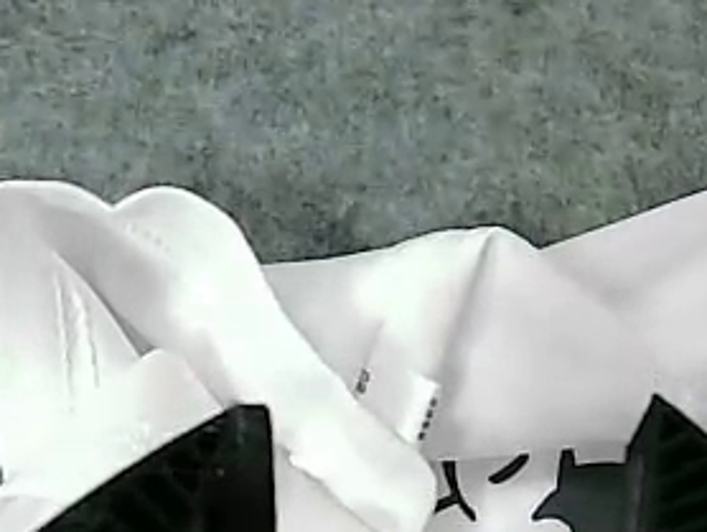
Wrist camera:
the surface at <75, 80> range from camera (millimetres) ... 247
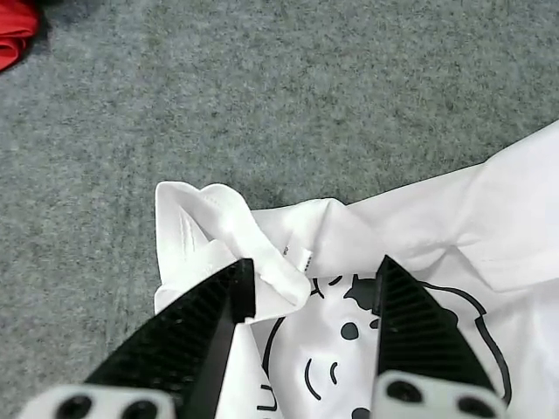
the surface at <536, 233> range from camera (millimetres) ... 216
